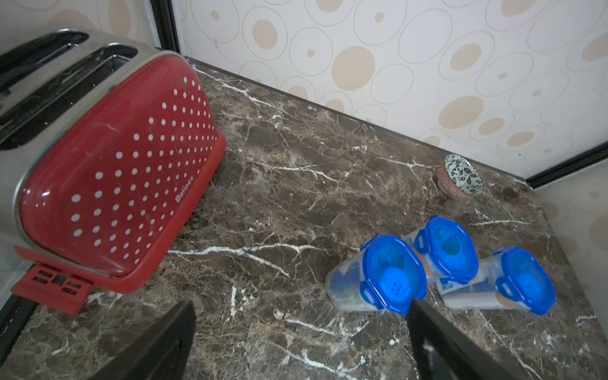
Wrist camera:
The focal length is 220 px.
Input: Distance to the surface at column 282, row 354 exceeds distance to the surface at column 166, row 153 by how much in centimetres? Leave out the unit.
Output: 5.1
